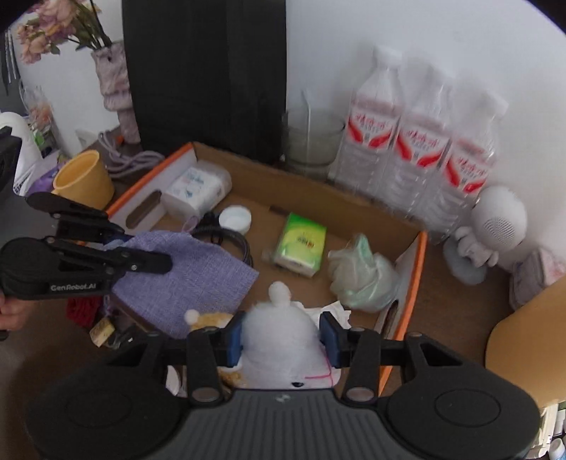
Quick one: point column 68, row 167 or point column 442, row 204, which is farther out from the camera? point column 68, row 167
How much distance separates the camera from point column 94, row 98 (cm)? approx. 60.1 cm
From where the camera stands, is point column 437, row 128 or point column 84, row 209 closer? point column 84, row 209
